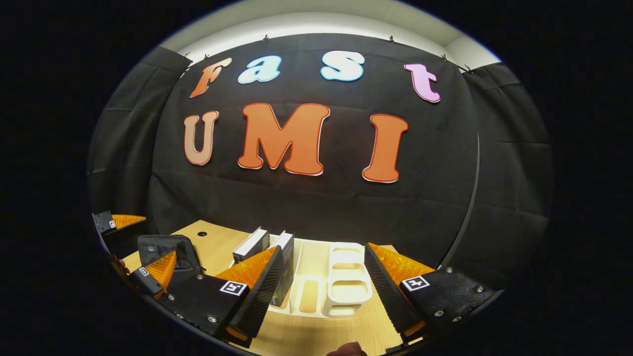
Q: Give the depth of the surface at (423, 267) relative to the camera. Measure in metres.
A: 0.080m
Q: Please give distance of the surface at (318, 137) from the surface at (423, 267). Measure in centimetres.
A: 53.5cm
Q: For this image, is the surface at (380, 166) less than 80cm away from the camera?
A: yes
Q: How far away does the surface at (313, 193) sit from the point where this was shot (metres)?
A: 0.613m
